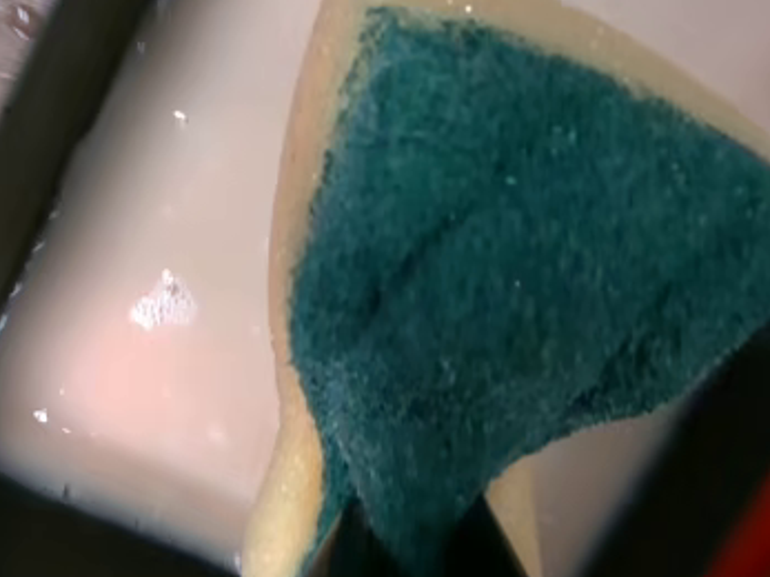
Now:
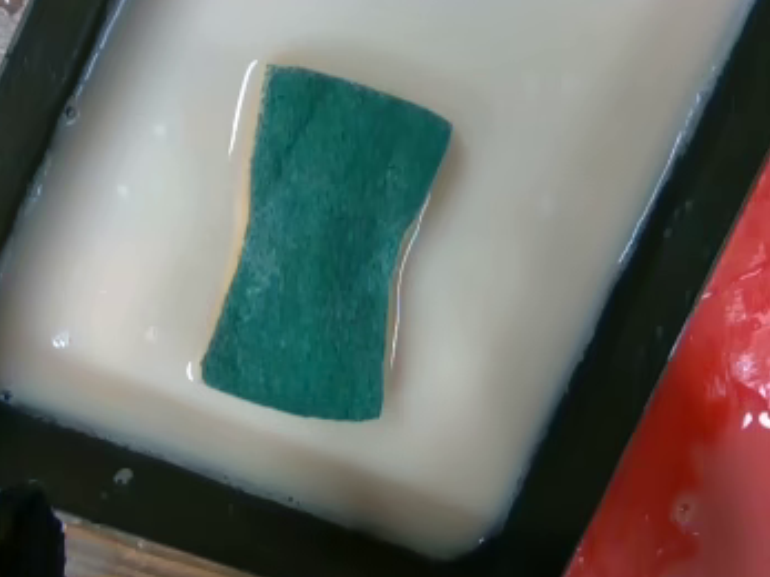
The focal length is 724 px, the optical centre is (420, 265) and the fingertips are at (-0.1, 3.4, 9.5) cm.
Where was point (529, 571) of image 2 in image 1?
out of view
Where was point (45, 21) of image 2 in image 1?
[64, 39]
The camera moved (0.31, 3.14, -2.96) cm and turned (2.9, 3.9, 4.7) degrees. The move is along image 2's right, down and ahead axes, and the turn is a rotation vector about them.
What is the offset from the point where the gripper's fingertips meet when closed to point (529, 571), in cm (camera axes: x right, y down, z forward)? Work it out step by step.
In image 1: out of view, so can't triangulate
Depth by eye ≈ 22.1 cm
Right of the camera = (x - centre x) × depth / focal length = (529 - 420) × 22.1 / 724 = 3.3 cm
Down from the camera = (y - centre y) × depth / focal length = (571 - 265) × 22.1 / 724 = 9.3 cm
From the fingertips = (right, down, depth) - fingertips = (3.3, 9.3, 22.1) - (-0.1, 3.4, 9.5) = (3.4, 5.9, 12.6) cm
Is that point where the fingertips would close? no
